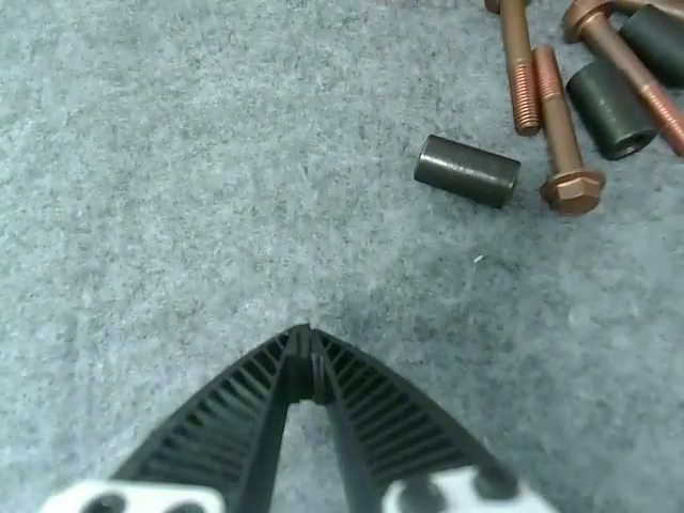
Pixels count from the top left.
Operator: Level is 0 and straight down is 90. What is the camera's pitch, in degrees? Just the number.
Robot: 68
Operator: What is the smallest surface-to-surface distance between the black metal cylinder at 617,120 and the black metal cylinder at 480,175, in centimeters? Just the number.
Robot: 3.3
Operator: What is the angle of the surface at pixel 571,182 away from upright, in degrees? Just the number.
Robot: 76
